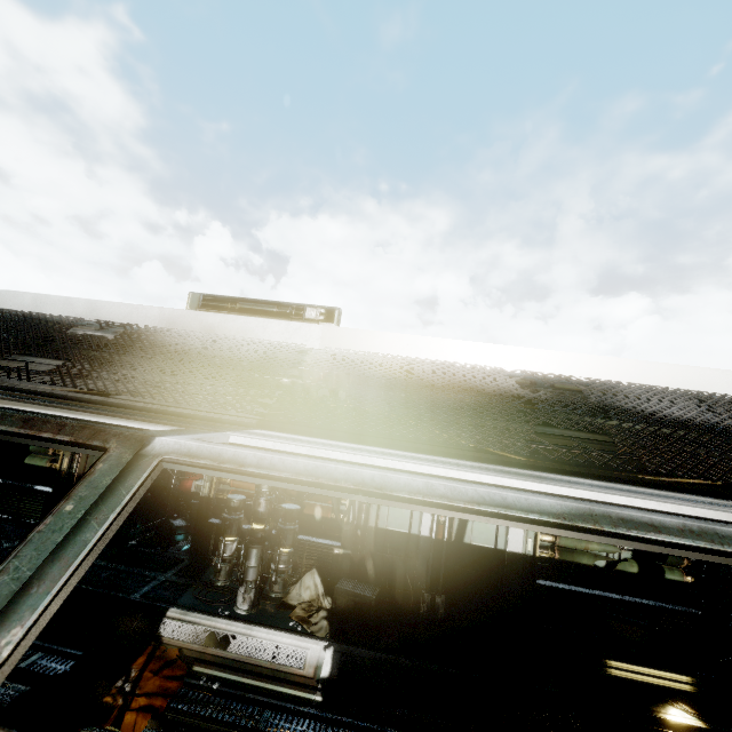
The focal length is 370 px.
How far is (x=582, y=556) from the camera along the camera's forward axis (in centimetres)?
743

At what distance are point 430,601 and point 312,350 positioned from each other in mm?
6681

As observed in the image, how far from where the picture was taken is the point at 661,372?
2.88 m

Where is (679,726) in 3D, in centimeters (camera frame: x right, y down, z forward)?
(458, 527, 534)

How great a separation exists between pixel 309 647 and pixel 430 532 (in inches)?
121

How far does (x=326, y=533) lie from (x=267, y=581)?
1.55 m

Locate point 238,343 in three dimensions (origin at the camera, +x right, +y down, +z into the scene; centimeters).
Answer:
(-103, -18, 297)

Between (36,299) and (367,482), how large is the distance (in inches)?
167

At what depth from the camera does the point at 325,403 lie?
2.29m

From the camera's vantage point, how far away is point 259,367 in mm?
2758

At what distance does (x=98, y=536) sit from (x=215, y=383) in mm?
1551

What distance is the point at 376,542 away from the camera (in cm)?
795

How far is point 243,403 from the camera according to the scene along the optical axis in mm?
2293

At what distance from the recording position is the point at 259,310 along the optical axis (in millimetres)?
6199

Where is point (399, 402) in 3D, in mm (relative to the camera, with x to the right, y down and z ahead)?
(216, 231, 2342)

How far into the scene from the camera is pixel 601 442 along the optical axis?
83.7 inches

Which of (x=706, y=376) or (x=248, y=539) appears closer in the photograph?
(x=706, y=376)

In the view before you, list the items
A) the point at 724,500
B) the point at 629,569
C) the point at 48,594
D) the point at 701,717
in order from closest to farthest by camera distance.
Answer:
the point at 48,594
the point at 724,500
the point at 701,717
the point at 629,569

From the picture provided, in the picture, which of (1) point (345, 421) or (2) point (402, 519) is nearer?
(1) point (345, 421)

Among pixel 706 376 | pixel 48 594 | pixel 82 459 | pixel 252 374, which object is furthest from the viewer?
pixel 82 459

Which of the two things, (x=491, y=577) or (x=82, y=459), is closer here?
(x=491, y=577)

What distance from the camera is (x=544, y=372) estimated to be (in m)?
2.98

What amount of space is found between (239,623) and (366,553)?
2.77 m
